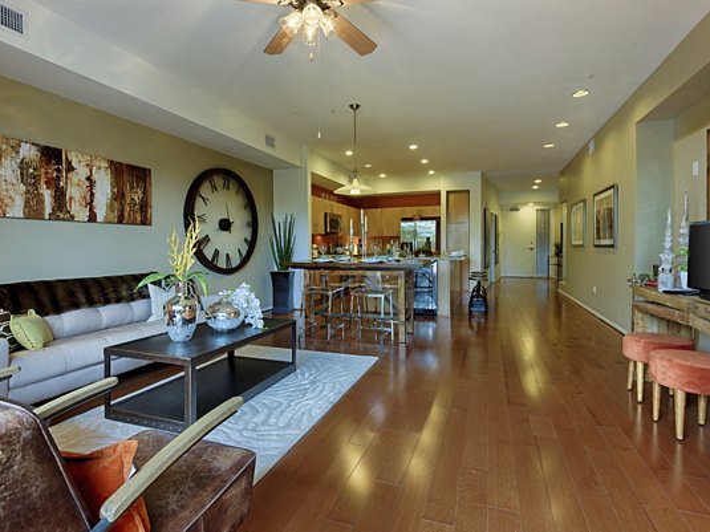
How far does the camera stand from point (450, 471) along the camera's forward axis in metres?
2.04

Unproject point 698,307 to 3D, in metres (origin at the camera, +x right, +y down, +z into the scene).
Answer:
(2.19, 0.26, 2.60)

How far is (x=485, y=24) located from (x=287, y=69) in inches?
73.8

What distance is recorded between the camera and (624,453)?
2.22m

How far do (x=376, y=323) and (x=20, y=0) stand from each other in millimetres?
4885

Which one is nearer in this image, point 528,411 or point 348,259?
point 528,411

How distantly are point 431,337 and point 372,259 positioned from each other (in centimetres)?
134

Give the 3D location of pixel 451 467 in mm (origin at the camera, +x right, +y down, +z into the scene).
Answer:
(499, 1043, 2074)

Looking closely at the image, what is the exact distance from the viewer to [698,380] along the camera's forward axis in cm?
235

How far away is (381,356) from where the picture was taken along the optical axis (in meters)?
4.19

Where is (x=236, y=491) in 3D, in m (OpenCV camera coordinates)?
(-0.38, 0.73, 1.29)

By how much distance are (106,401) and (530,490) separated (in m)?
2.57

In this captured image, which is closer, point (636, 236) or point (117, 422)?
point (117, 422)

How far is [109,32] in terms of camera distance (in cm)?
323

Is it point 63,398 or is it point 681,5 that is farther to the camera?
point 681,5

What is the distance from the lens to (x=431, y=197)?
414 inches

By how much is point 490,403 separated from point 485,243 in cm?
776

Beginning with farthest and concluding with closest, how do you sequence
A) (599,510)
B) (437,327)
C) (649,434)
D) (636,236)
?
(437,327)
(636,236)
(649,434)
(599,510)

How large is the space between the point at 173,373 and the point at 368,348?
6.66ft

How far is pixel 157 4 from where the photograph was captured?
2891mm

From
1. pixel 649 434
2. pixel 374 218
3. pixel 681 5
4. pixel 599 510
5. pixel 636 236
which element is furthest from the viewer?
pixel 374 218

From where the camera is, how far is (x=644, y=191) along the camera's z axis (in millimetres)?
4518

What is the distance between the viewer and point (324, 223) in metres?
8.75
